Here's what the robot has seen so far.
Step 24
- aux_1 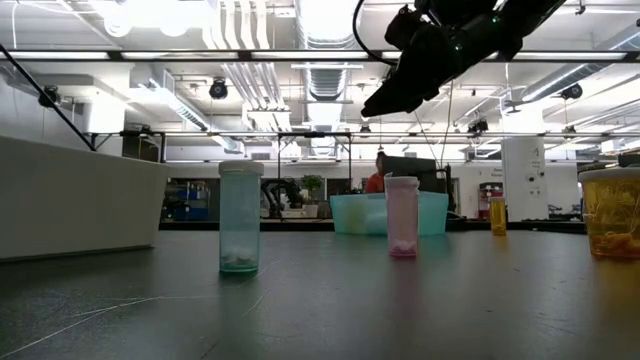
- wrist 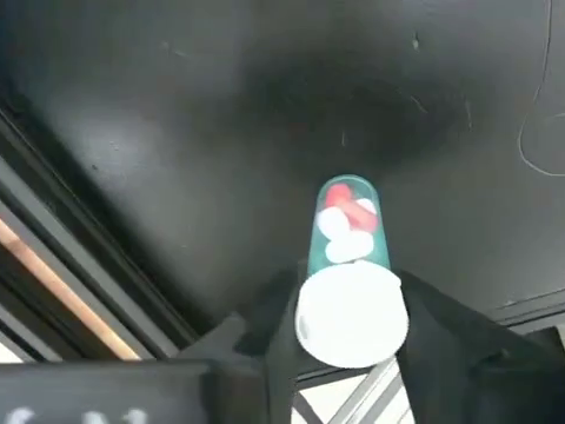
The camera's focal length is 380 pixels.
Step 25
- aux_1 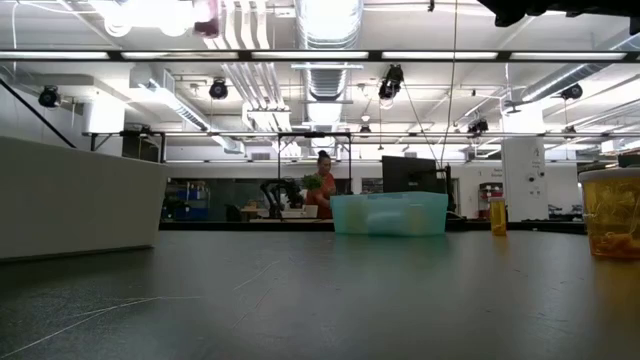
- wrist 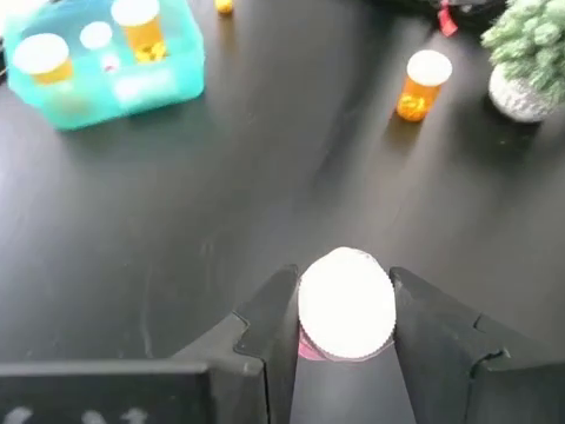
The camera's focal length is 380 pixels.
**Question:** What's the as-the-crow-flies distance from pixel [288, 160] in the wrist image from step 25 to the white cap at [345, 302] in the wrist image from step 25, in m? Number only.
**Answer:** 0.325

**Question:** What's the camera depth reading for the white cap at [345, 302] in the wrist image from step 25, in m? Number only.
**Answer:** 0.096

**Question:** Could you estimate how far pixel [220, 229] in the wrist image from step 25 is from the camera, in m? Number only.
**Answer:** 0.372

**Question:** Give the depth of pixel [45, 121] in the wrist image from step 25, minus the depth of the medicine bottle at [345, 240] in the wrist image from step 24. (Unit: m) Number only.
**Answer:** 0.336

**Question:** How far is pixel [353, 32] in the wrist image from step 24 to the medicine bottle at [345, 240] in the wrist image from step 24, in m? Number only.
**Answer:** 0.064

